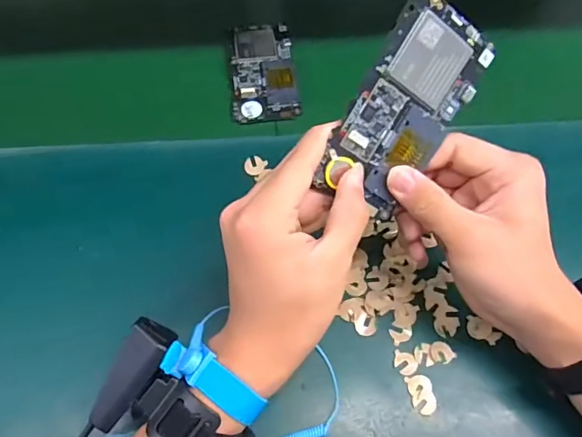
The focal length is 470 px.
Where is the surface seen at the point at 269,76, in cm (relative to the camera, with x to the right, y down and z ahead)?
(-2.1, -13.9, 49.0)

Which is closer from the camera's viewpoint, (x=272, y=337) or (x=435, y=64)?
(x=272, y=337)

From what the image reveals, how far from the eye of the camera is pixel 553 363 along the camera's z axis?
30.0cm

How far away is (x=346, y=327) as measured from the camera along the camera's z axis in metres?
0.361

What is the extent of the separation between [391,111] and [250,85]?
0.731 feet

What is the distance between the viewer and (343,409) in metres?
0.334

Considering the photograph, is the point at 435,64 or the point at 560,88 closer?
the point at 435,64

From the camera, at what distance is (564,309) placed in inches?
11.34

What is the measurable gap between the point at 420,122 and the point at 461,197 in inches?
2.52

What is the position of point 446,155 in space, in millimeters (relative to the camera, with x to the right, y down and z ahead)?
(99, -38, 310)

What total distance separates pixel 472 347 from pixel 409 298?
0.197ft

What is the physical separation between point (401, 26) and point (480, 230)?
0.127 metres

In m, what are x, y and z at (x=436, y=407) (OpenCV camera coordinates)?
(0.107, 0.139, 0.335)

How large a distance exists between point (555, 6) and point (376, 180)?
2.263 feet

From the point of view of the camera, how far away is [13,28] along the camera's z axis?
0.640 meters

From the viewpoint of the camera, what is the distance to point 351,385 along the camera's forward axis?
13.45 inches

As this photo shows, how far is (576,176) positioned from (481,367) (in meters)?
0.232

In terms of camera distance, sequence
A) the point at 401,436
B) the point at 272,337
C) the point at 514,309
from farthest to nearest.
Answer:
the point at 401,436 > the point at 514,309 > the point at 272,337

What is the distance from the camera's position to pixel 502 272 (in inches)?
11.28

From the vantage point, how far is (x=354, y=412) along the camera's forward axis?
33.3cm

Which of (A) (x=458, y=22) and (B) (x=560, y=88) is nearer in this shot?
(A) (x=458, y=22)

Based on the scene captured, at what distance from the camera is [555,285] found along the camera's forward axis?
0.954ft

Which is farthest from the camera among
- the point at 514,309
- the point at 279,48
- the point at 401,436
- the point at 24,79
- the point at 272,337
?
the point at 24,79
